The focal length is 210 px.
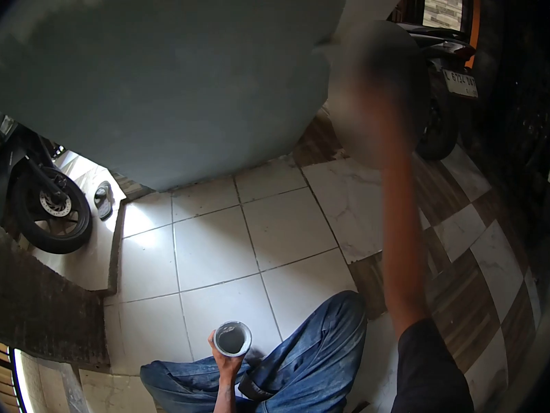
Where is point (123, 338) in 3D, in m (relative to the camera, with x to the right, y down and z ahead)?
(-0.570, 0.509, 0.532)

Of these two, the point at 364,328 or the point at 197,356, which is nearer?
the point at 364,328

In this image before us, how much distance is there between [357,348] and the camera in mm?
397

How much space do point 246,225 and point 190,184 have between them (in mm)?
352

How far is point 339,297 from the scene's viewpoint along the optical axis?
1.528 feet

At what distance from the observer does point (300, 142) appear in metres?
1.055

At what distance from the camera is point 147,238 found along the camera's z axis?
2.572 feet

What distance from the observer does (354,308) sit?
17.14 inches

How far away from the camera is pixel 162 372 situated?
1.286ft

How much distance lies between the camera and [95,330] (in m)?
0.487

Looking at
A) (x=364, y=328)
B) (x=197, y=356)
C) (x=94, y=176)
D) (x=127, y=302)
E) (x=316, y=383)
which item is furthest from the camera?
(x=94, y=176)

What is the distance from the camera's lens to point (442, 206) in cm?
83.7

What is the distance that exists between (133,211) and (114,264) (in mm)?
289

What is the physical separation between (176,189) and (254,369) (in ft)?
2.675

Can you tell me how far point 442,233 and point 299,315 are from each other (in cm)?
76.4

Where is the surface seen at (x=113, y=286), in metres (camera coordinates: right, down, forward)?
(-0.651, 0.327, 0.625)

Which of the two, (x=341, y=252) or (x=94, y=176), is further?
(x=94, y=176)

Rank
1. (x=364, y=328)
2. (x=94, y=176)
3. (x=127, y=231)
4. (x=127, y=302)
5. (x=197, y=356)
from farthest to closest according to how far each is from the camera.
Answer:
(x=94, y=176), (x=127, y=231), (x=127, y=302), (x=197, y=356), (x=364, y=328)

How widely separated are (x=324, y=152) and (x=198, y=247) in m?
0.742

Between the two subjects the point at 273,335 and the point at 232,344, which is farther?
the point at 273,335

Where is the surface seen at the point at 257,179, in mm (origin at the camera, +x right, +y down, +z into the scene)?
(-76, -123, 942)

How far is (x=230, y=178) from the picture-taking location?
3.061 feet

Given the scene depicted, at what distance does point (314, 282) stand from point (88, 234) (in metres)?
1.012
